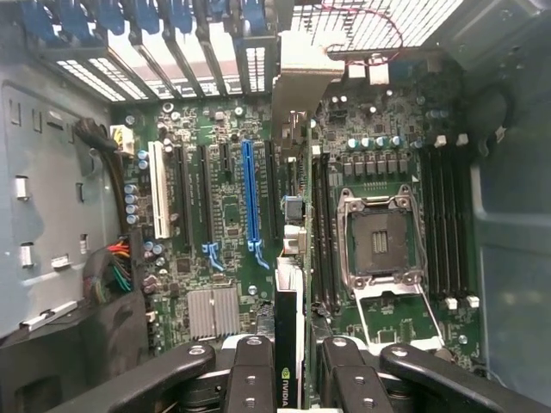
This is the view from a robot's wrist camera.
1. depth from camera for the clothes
I'd need a view that shows the clothes, and this one doesn't.
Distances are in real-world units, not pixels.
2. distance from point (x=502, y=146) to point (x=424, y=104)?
7.7 centimeters
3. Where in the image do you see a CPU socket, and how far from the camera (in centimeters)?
(x=379, y=241), 31.5 centimeters
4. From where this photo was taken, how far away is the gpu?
12.9 centimeters
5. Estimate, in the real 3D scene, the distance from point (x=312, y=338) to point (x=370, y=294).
19.6 centimeters
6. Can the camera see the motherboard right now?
Yes
